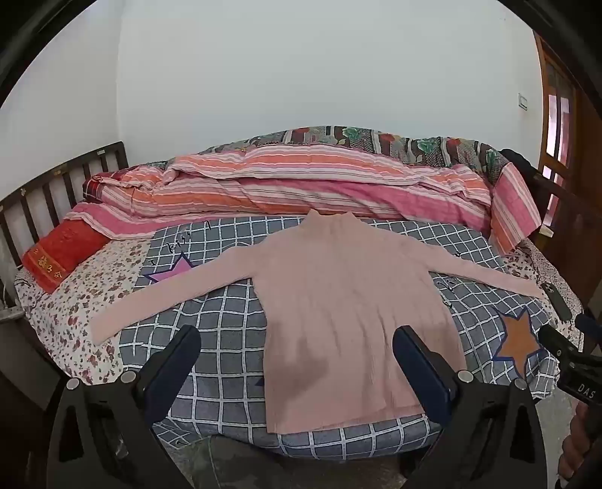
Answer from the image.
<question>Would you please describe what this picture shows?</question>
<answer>A pink long-sleeved top is spread out on a bed with a grey checked cover, with striped and patterned blankets behind it and dark gripper jaws in the foreground.</answer>
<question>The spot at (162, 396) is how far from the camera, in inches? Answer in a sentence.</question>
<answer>The camera is separated from the spot at (162, 396) by 2.7 inches.</answer>
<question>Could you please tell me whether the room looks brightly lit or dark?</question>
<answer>Fairly brightly lit</answer>
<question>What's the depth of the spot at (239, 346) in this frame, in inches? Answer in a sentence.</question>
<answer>The camera is separated from the spot at (239, 346) by 13.1 inches.</answer>
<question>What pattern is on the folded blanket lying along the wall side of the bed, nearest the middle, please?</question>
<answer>Stripes</answer>
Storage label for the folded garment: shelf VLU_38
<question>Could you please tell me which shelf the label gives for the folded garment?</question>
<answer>Shelf VLU_38</answer>
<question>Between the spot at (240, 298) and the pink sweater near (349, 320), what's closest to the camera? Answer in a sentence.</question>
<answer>Comparing the spot at (240, 298) and the pink sweater near (349, 320), the smaller distance from the camera belongs to the pink sweater near (349, 320).</answer>
